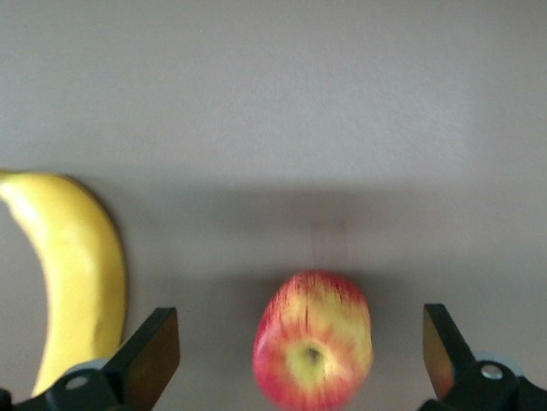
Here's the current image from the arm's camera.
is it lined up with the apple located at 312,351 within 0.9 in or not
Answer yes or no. no
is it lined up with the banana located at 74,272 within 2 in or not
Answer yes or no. no
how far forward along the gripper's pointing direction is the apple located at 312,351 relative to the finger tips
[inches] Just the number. 2.6
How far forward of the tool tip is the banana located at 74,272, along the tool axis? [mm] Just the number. 80
